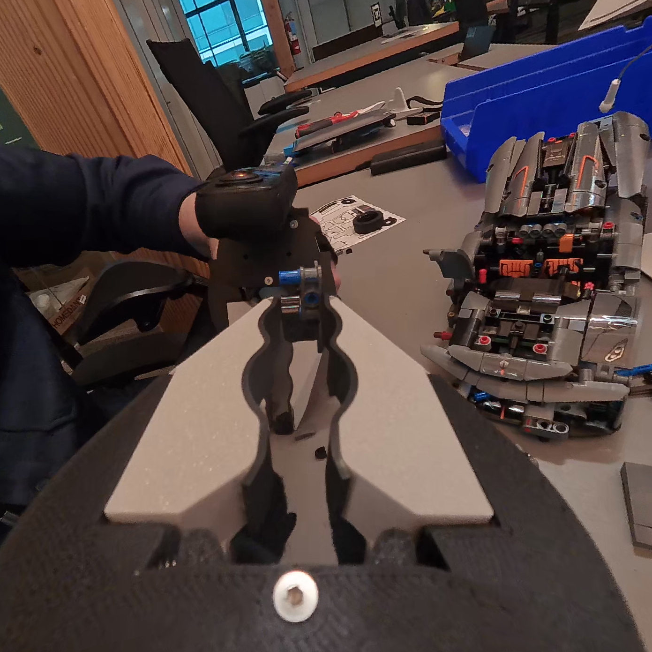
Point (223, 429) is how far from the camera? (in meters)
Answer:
0.077
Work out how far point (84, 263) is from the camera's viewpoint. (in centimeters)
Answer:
274.9
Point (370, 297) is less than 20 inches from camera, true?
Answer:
Yes
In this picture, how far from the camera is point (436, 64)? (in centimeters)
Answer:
137.4
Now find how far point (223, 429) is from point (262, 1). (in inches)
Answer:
208.4
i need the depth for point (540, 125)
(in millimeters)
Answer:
499
